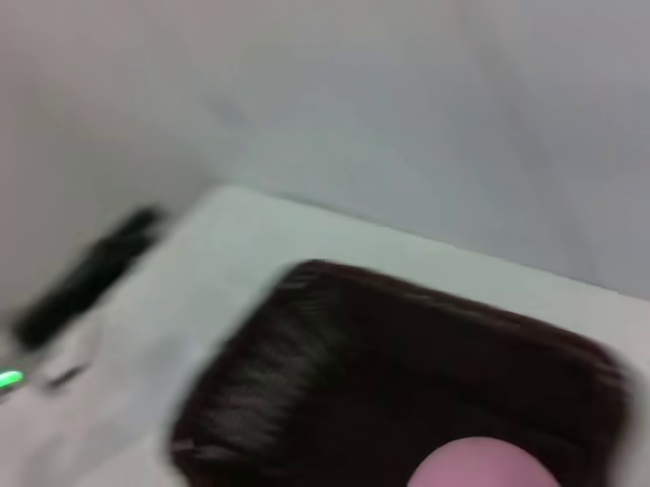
Of the two, point (471, 48) and point (414, 324), which one is farther back?
Point (414, 324)
Of the two, point (448, 329) and point (578, 21), which one is farther back?
Point (448, 329)
Of the two, point (500, 62) and point (365, 137), which one is farther back?
Point (365, 137)
Along the viewing direction, how far away is point (594, 130)?
370 millimetres
How far is point (578, 21) away from point (471, 48)?
69 millimetres
